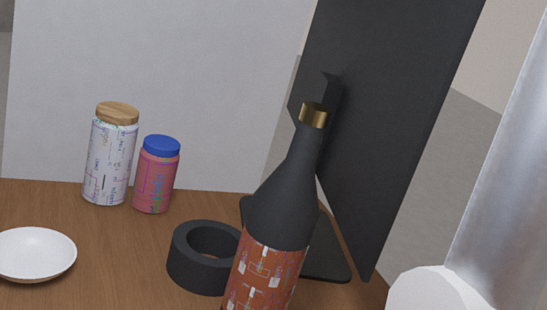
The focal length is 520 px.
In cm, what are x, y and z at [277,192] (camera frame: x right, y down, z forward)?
(0.4, 3.9, 53.8)

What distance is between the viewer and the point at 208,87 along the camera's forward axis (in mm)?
1174

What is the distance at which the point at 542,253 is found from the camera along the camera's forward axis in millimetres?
391

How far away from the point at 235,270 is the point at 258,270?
0.038 metres

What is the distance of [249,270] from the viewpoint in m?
0.565

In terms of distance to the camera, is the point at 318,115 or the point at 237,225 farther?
the point at 237,225

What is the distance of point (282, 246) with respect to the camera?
54.6cm

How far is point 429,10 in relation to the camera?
0.535m

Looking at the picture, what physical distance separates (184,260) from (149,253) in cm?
8.6

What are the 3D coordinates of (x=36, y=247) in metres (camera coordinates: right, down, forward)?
(-0.305, 0.119, 0.669)

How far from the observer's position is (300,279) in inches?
30.45

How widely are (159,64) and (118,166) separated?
15.39 inches

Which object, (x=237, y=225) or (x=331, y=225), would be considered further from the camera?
(x=331, y=225)

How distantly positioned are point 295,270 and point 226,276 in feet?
0.458

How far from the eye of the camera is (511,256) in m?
0.394

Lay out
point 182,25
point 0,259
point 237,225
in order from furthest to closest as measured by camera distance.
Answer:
point 182,25
point 237,225
point 0,259

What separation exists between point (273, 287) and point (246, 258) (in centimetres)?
4.4

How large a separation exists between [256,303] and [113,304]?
181 millimetres

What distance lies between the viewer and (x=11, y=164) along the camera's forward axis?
1097 mm

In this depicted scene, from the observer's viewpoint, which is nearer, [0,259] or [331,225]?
[0,259]

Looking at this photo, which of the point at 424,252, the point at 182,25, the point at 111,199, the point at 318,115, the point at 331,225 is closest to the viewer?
the point at 318,115

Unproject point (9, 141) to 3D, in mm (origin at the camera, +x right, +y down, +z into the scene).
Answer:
(-544, -29, 1074)

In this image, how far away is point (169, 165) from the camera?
791mm
